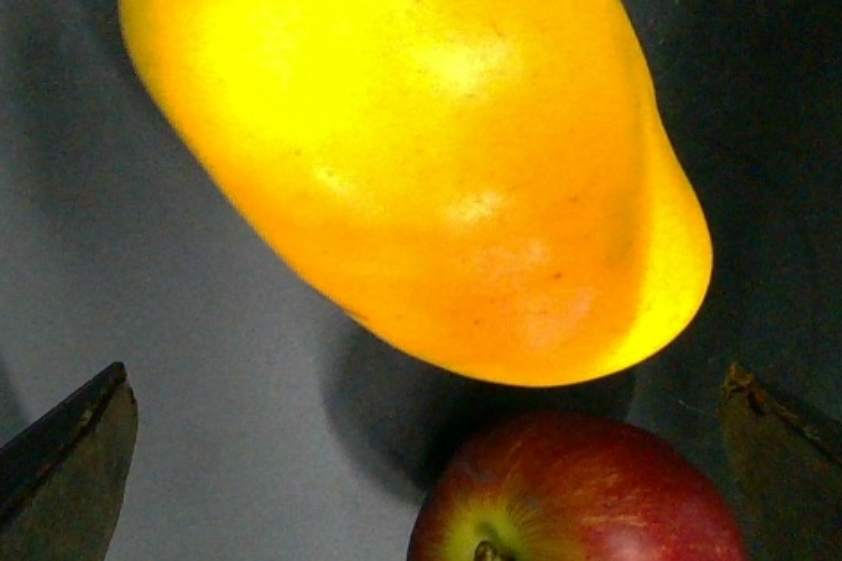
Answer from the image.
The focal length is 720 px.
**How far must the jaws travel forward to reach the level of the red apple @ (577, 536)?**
1.0 cm.

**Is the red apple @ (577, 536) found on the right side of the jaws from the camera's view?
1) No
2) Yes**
2

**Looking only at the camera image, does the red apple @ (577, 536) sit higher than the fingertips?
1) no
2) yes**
1

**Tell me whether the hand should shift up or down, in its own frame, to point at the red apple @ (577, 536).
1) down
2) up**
1

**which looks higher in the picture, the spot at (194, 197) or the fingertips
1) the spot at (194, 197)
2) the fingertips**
1

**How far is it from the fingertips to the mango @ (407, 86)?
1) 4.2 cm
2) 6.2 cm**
1

